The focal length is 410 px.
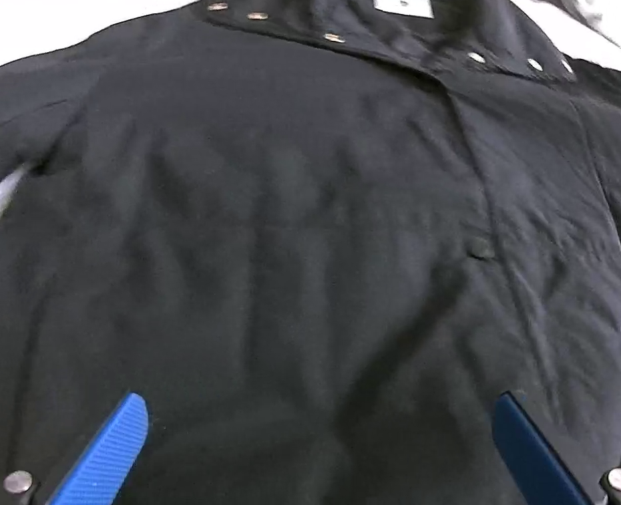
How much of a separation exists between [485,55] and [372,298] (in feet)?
1.002

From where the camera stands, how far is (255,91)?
0.290 metres

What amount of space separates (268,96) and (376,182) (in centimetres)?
10.8

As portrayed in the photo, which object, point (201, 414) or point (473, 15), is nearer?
point (201, 414)

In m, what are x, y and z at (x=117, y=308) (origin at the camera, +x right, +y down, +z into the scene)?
(-0.095, 0.026, 0.184)

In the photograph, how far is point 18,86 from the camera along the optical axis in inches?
10.29

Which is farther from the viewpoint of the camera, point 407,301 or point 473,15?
point 473,15

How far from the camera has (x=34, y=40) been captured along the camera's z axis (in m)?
0.337

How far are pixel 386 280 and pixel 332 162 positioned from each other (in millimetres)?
88

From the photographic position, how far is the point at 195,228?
8.53 inches

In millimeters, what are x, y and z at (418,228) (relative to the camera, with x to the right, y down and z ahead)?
(63, -14, 234)

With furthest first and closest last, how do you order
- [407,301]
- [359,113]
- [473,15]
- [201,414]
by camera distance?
[473,15] → [359,113] → [407,301] → [201,414]

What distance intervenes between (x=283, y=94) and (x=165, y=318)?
0.623 feet

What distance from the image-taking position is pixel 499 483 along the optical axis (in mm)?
140

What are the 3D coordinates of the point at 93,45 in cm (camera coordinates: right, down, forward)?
(-20.2, -19.7, 31.0)

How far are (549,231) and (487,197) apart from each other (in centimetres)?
5.2

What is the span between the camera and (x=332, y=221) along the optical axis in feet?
0.754

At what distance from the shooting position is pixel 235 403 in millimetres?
167

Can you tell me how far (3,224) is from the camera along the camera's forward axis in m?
0.200

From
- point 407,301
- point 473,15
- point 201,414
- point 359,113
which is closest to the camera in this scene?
point 201,414

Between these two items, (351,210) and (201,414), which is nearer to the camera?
(201,414)

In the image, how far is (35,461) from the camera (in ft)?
0.440
